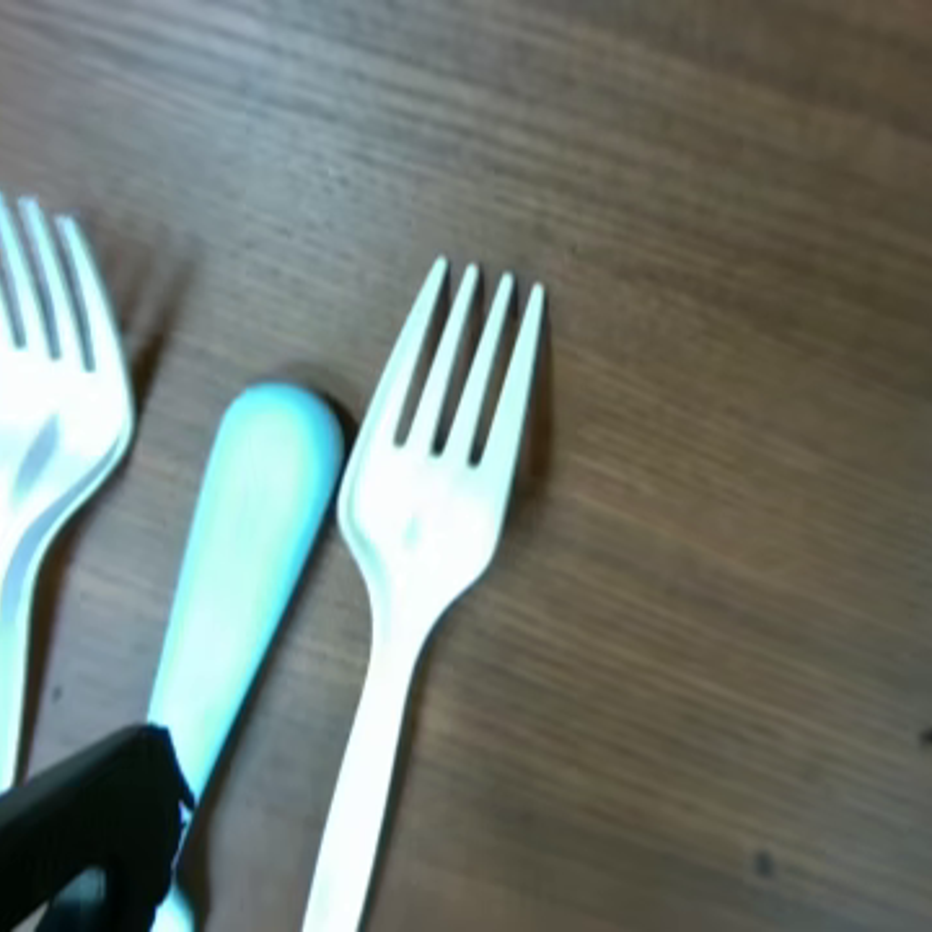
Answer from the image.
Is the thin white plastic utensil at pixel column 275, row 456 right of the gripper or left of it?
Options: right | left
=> left
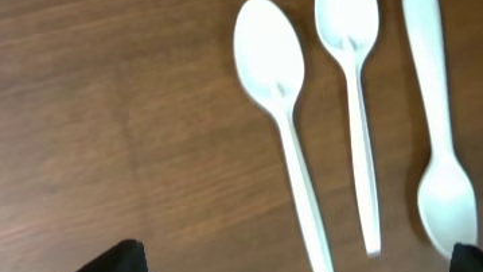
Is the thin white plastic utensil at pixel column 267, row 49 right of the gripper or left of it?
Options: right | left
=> left
